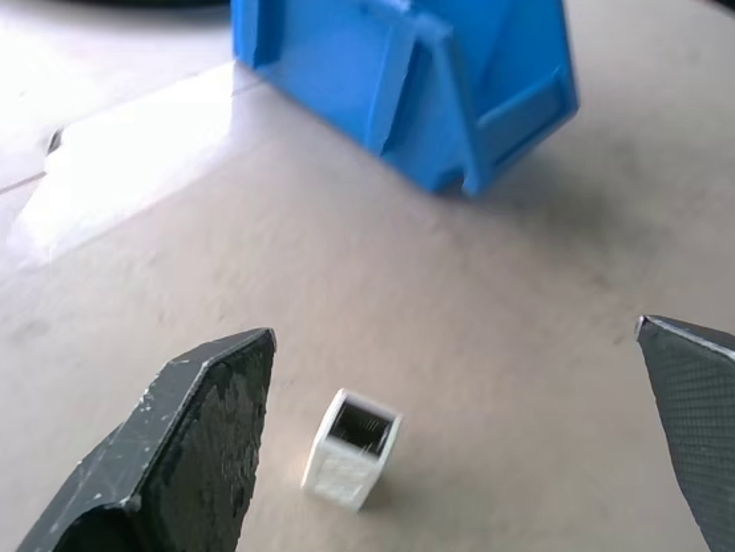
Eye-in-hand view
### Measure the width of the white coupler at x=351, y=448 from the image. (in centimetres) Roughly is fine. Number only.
2

